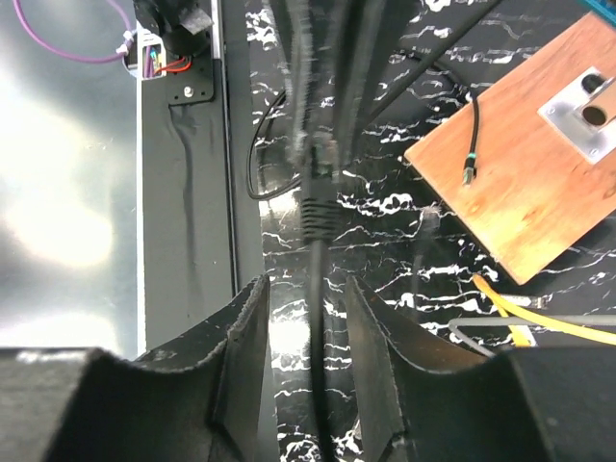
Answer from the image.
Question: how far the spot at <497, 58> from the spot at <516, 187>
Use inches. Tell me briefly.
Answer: 7.7 inches or so.

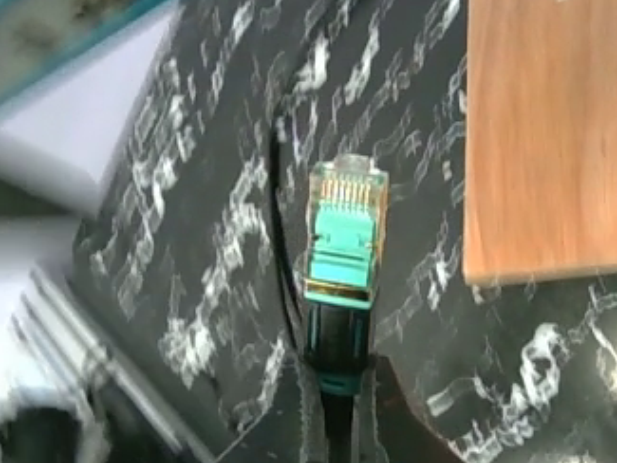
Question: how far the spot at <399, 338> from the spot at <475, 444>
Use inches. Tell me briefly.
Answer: 3.6 inches or so.

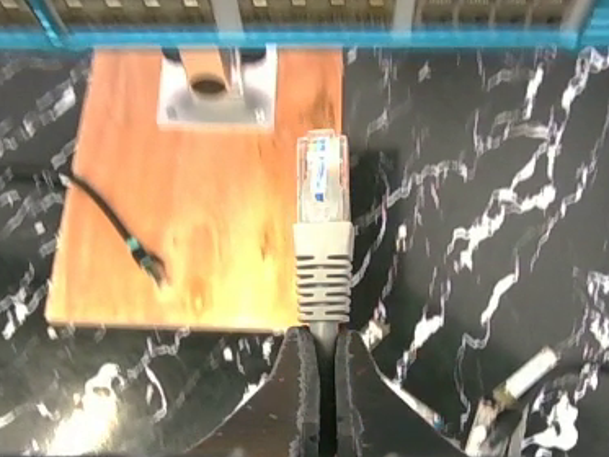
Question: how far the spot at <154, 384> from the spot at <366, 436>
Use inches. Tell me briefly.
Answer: 16.7 inches or so.

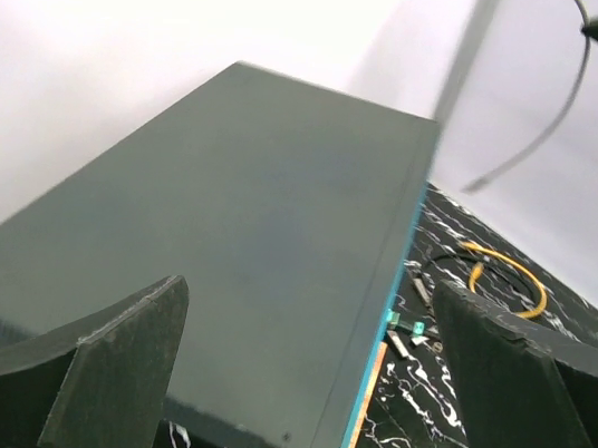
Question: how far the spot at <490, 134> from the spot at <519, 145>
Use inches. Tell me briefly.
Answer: 2.8 inches or so.

